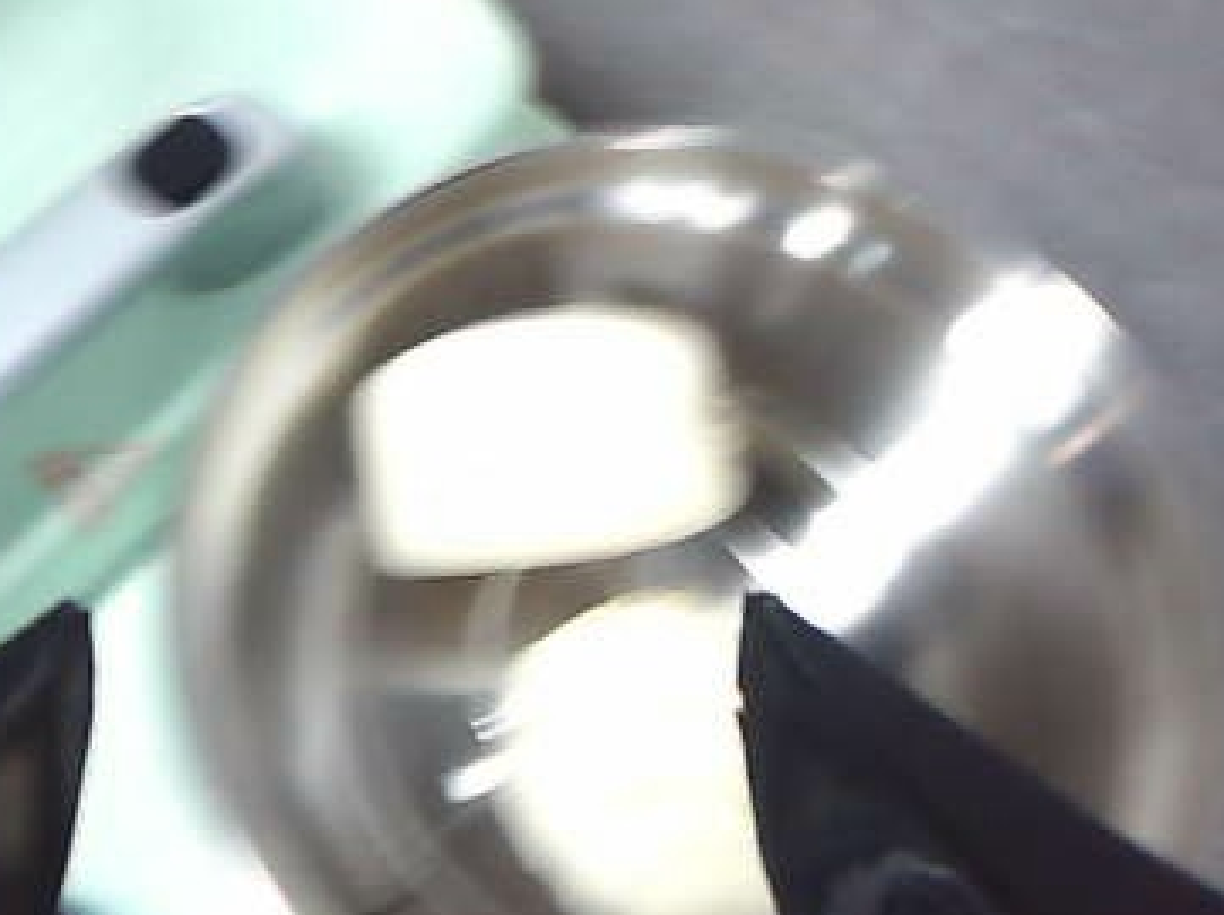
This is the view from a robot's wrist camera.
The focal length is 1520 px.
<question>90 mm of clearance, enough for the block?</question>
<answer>Yes.</answer>
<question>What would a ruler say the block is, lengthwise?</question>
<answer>Roughly 68 mm.</answer>
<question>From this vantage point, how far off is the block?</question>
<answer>Roughly 247 mm.</answer>
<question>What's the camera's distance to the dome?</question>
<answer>Roughly 230 mm.</answer>
